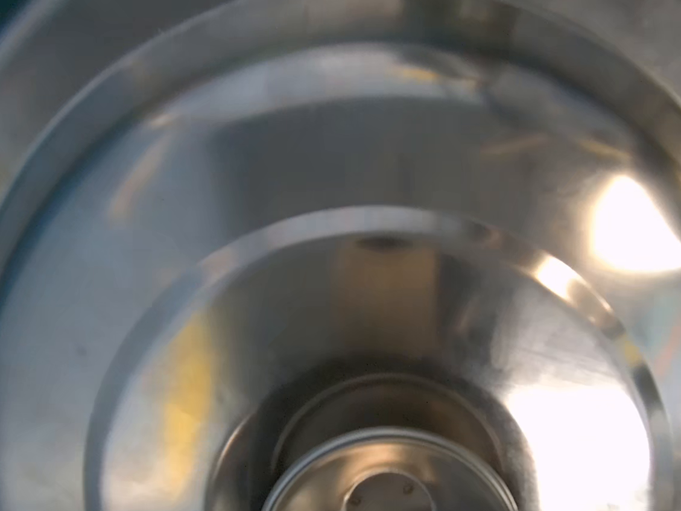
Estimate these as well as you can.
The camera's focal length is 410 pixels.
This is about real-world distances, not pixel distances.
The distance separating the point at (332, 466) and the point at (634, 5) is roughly 12 cm.
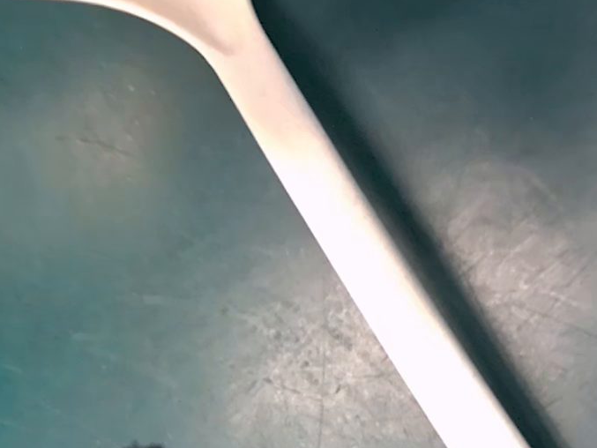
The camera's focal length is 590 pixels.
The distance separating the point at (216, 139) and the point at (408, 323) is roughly 7 cm.
